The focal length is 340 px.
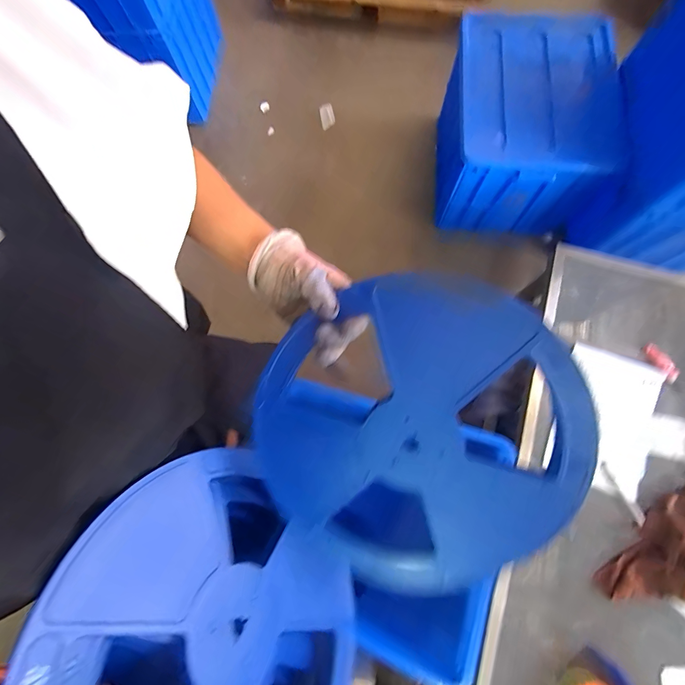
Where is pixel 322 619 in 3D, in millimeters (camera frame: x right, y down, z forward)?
(-23, 307, 382)

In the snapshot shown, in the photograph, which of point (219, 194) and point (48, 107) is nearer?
point (48, 107)

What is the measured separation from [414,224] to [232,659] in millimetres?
1676

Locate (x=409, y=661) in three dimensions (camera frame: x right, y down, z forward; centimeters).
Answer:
(13.3, 63.3, 68.3)

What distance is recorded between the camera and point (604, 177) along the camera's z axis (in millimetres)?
1003

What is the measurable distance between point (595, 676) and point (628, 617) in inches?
5.05

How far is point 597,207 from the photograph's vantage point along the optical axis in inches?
43.00

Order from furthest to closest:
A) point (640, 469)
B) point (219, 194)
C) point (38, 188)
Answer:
point (640, 469) > point (219, 194) > point (38, 188)

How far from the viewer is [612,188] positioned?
1016 mm

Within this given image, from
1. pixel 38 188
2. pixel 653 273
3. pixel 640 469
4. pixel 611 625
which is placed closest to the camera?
pixel 38 188

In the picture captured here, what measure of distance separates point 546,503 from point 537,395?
0.597 metres

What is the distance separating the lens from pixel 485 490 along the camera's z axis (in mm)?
332

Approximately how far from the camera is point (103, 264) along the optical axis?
0.208 m

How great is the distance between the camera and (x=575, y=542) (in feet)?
2.479

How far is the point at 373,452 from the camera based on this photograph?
0.354 metres

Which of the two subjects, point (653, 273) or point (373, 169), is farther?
point (373, 169)

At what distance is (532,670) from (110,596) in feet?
2.826

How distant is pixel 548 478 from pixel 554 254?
0.809 m

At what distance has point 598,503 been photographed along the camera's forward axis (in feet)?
2.480

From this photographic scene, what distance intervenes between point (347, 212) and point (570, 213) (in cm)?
101.5

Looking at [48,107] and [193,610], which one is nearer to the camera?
[48,107]

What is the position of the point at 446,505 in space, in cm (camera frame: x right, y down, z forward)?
(10.3, 16.1, 34.0)

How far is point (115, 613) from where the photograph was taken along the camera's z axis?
0.266 m
